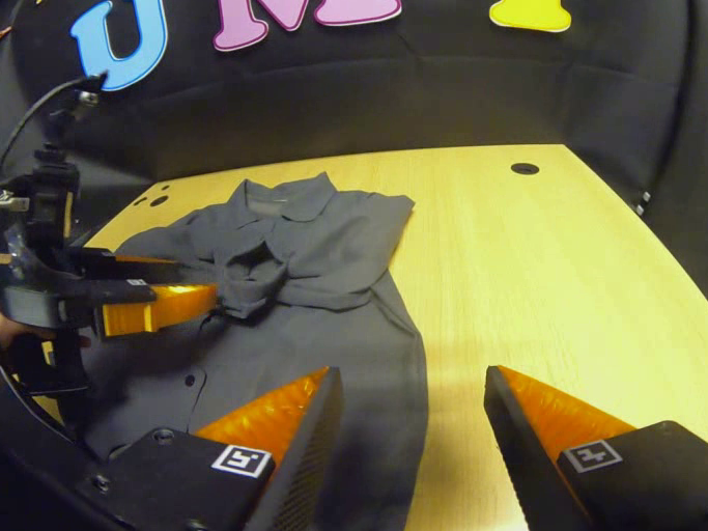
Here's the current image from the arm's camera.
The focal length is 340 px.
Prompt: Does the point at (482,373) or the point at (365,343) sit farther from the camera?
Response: The point at (365,343).

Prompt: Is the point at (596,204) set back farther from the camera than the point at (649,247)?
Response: Yep.

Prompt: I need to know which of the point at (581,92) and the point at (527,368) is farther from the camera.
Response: The point at (581,92).

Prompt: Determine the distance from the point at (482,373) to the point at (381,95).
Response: 58.5 cm.

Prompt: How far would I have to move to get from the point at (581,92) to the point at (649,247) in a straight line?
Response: 42.8 cm.

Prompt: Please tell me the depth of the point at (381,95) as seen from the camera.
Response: 57.7 cm.

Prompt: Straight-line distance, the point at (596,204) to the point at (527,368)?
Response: 35.7 cm.

